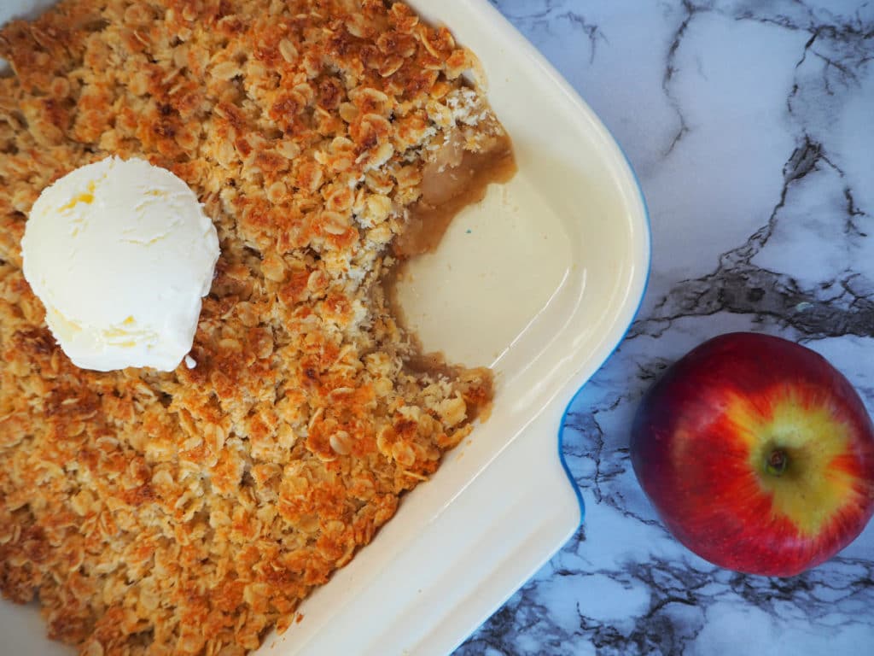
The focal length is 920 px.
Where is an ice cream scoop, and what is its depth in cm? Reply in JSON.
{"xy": [120, 264], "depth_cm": 25.7}
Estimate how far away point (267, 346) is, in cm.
27.9
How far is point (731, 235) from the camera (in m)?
0.30
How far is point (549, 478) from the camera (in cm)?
26.5
